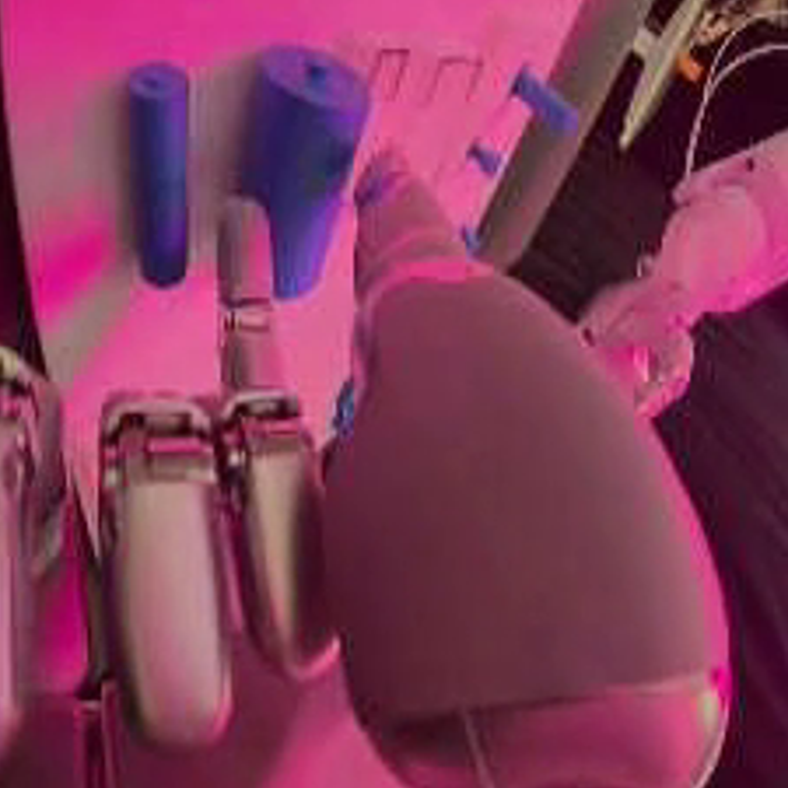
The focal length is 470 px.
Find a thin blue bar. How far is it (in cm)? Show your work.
Pixel: (159, 166)
Edges: (157, 64), (157, 288)
Apparent size = 288 - 64 = 224 px
Physical size: about 5.1 cm
Depth = focal length * physical size / apparent size = 470 * 5.1 / 224 = 10.7 cm
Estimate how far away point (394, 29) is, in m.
0.17
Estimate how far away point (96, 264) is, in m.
0.12
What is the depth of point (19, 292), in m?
0.11
